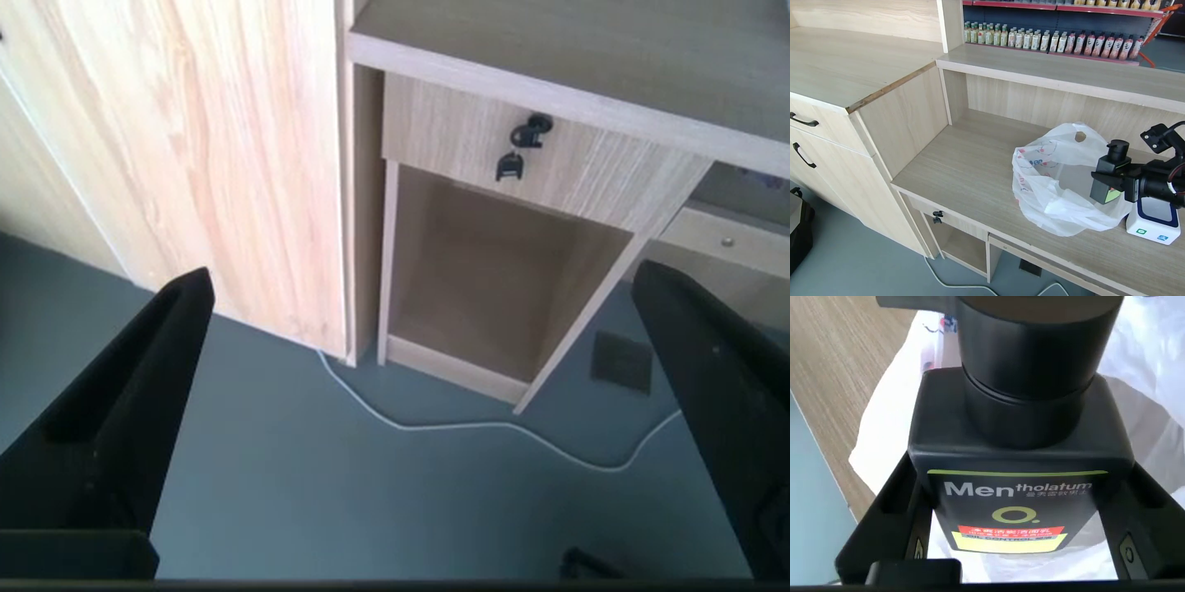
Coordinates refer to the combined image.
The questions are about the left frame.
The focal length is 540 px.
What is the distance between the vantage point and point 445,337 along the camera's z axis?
0.939 m

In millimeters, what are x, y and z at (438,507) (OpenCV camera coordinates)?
(77, 365, 920)

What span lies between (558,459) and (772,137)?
70.4 cm

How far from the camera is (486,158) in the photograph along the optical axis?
20.45 inches

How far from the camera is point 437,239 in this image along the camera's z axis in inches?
41.17

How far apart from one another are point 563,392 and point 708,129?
2.334 feet

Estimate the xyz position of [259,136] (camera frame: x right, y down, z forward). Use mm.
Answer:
(-143, -169, 568)

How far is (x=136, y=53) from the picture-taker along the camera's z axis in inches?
20.79

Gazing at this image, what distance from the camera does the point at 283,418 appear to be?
0.988 m

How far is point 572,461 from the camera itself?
0.978 m

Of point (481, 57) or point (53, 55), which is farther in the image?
point (53, 55)

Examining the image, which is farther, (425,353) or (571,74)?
(425,353)

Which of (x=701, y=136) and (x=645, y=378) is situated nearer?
(x=701, y=136)

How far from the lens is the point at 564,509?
3.064 ft

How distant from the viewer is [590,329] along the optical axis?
3.681 ft

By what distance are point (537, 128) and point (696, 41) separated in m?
0.156

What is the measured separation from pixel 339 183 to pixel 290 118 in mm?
88
